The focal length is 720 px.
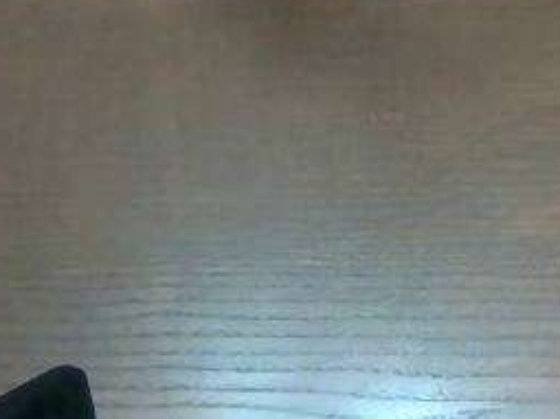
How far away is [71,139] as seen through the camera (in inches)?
11.93

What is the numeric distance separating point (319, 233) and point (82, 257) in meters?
0.094

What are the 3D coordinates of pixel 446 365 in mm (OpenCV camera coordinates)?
(71, 66, 297)

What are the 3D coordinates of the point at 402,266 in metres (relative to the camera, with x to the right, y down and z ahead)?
(0.052, 0.024, 0.295)

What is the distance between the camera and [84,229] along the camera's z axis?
12.05 inches

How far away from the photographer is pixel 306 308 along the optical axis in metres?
0.301

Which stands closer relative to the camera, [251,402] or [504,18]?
[504,18]

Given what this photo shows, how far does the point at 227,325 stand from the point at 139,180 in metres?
0.068

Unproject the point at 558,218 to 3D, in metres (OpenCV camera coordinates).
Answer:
(0.117, 0.004, 0.286)

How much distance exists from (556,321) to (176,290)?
0.518ft

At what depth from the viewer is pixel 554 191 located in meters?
0.286

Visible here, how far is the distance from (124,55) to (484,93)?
145 millimetres

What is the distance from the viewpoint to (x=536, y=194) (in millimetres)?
287

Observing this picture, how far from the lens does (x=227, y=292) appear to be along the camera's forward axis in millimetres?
303

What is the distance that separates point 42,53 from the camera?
0.987 feet

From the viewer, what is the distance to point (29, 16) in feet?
0.983

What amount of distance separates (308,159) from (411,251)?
5.7 centimetres

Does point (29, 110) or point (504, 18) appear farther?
point (29, 110)

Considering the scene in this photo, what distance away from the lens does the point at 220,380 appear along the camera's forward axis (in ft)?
1.007

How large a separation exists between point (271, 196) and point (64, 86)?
9.1 centimetres

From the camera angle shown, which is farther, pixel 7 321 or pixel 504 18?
pixel 7 321
